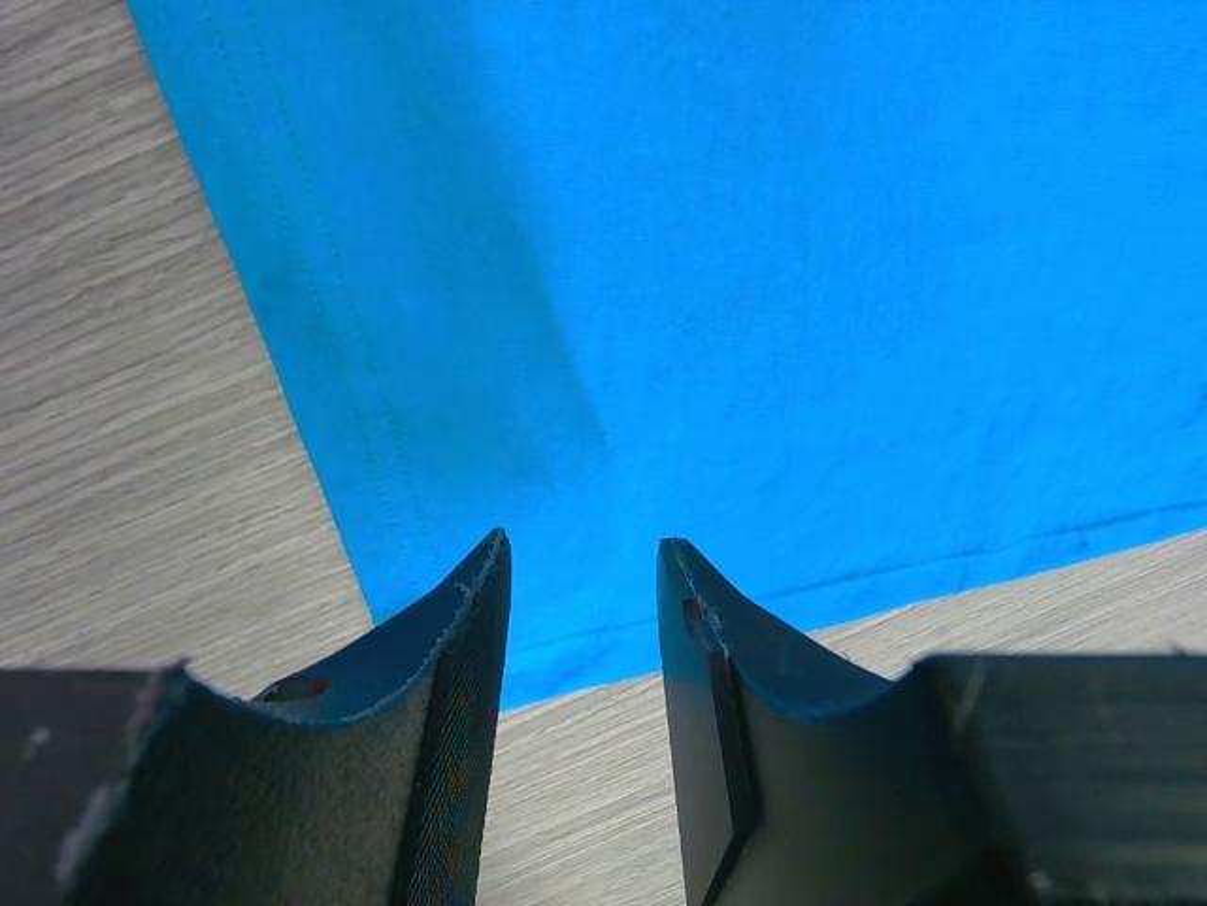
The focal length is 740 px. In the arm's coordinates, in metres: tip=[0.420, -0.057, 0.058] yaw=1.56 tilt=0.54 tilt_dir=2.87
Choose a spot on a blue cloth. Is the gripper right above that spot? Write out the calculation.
Blue cloth: pixel (819, 291)
Where the gripper would land: (564, 472)
Error right in the picture ≈ 0.063 m
Error up in the picture ≈ 0.044 m
Picture right, in the arm's axes = (cos(yaw), sin(yaw)) = (cos(1.56), sin(1.56)) = (0.011, 1.000)
Picture up, in the arm's axes = (-sin(yaw), cos(yaw)) = (-1.000, 0.011)
Move = error right × picture right + error up × picture up = 0.063 × (0.011, 1.000) + 0.044 × (-1.000, 0.011) = (-0.043, 0.063) m
Goal = tip + move = (0.420, -0.057) + (-0.043, 0.063) = (0.377, 0.006) m
Distance to move = √((-0.043)² + 0.063²) = 0.076 m
Lined up (within 0.02 m)? 0.076 ≥ 0.02, so no
